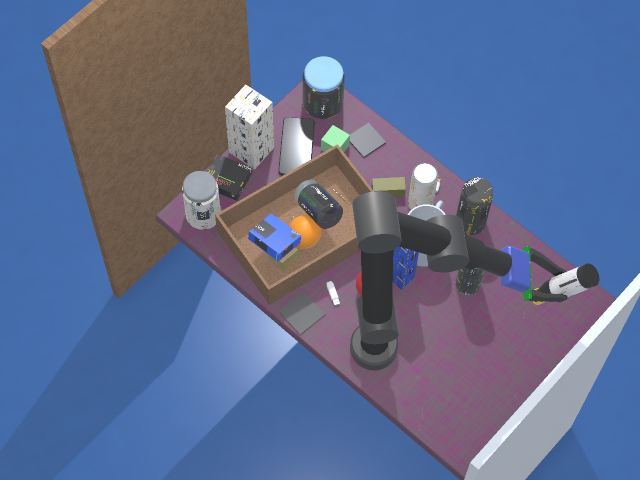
<question>how far away is the block at x=390, y=185 from the camera in this shot
Use feet. Leave out the unit.</question>
<answer>9.8</answer>
<question>How far is the box at x=250, y=126 away from the tile at x=301, y=313 (feet)? Leave out the unit.</question>
<answer>1.3</answer>
<question>Report the point-to-point distance between point x=581, y=40 and the block at x=390, y=185. Use feet. Leave out the unit.</question>
<answer>4.4</answer>
<question>distance from camera to the box at x=250, y=126 (feet)? Leave out the unit.</question>
<answer>9.4</answer>
<question>I want to know how far the can at x=423, y=185 is from the camera. Use feet. Leave out the unit.</question>
<answer>9.4</answer>
<question>Work out how far the tile at x=301, y=313 is from the camera's viewpoint. Use feet. Leave out the unit.</question>
<answer>9.5</answer>
<question>What's the distance from my viewpoint to point x=404, y=470 (feet)? Leave out the unit.</question>
<answer>11.6</answer>
